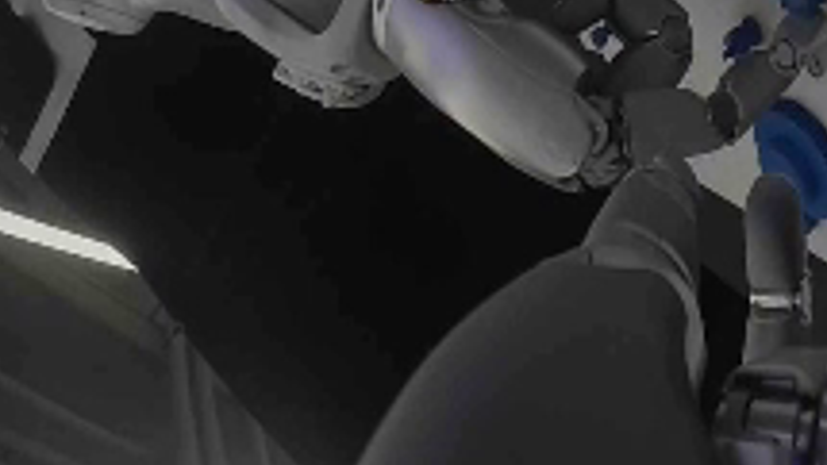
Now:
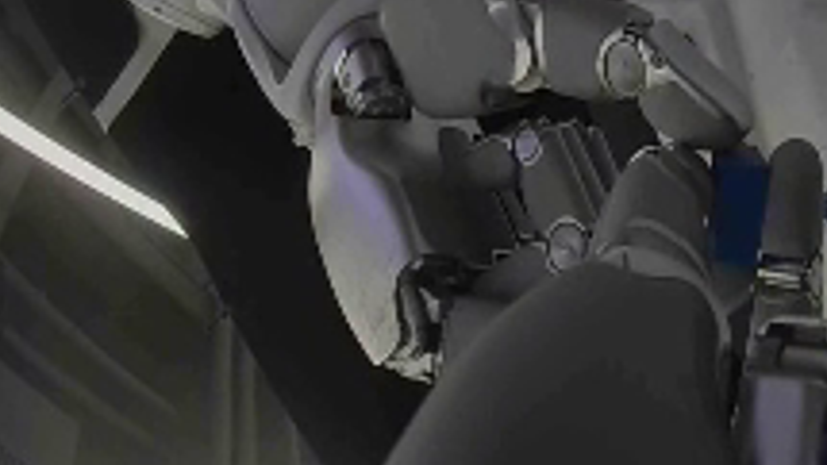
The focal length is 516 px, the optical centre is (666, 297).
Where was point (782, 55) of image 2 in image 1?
out of view
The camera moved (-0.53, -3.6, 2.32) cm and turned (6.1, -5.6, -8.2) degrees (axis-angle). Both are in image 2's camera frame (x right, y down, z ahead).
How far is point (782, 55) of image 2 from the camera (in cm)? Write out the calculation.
In image 1: out of view, so can't triangulate
Depth ≈ 22.7 cm
